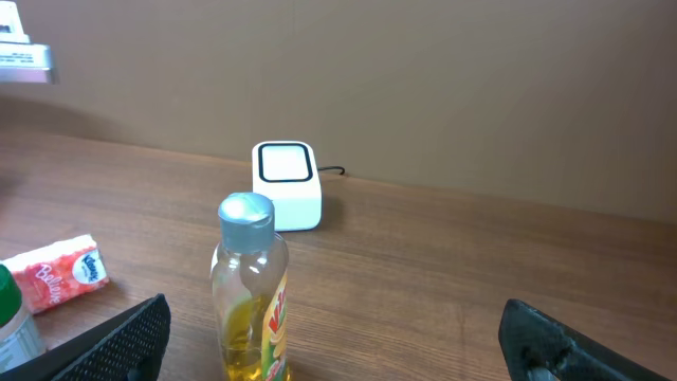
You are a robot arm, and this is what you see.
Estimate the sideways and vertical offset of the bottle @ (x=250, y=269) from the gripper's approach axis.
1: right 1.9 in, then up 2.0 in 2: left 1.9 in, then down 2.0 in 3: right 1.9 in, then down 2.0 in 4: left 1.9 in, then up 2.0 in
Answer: 2
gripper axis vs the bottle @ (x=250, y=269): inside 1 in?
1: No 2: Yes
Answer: 1
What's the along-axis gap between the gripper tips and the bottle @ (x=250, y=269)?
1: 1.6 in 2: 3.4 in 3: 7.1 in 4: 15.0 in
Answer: 2
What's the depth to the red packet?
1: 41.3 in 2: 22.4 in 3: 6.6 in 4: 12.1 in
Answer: 4
